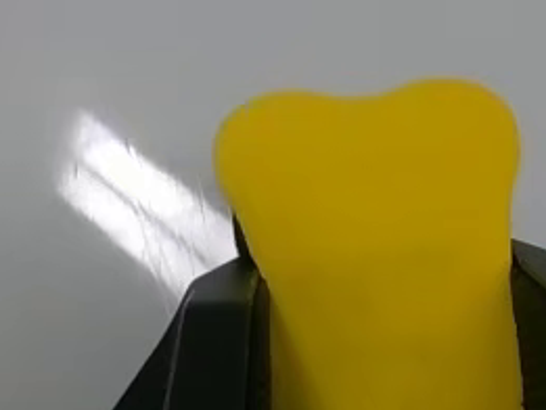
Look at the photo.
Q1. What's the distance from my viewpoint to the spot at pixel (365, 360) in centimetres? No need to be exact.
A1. about 9 cm

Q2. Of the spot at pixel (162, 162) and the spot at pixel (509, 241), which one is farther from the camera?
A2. the spot at pixel (162, 162)

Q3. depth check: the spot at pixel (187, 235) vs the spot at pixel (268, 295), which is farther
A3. the spot at pixel (187, 235)

